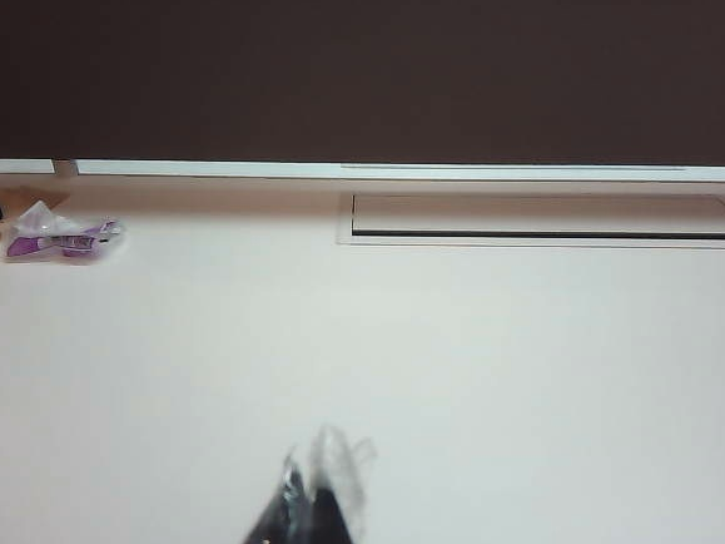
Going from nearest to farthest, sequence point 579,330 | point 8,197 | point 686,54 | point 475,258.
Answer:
point 579,330, point 475,258, point 686,54, point 8,197

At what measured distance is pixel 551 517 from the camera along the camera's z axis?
264 millimetres

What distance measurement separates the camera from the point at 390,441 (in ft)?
0.99

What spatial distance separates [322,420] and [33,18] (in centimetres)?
46.5

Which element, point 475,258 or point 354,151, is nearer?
point 475,258

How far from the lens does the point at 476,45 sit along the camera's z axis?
0.53m

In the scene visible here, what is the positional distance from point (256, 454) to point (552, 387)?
0.17 m

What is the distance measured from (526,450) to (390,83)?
0.38 metres

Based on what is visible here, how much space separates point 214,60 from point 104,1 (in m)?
0.10

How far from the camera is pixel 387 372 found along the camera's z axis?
13.75 inches

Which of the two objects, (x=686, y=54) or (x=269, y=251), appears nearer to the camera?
(x=269, y=251)

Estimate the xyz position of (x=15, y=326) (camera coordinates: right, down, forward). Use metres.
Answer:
(-0.236, 0.037, 0.389)

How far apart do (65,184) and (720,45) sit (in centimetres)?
66.4

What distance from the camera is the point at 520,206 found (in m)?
0.57

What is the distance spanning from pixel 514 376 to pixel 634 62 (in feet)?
1.19

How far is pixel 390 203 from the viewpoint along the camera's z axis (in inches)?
22.46

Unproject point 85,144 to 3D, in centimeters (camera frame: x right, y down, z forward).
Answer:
(-28.7, -13.2, 59.1)

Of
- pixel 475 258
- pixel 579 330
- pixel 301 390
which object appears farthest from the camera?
pixel 475 258

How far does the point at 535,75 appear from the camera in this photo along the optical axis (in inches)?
21.49

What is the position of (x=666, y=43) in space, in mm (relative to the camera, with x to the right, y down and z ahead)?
(282, -212, 528)

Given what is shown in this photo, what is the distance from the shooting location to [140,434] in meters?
0.31

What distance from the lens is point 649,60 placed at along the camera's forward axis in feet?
1.76

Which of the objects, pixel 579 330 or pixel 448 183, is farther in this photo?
pixel 448 183
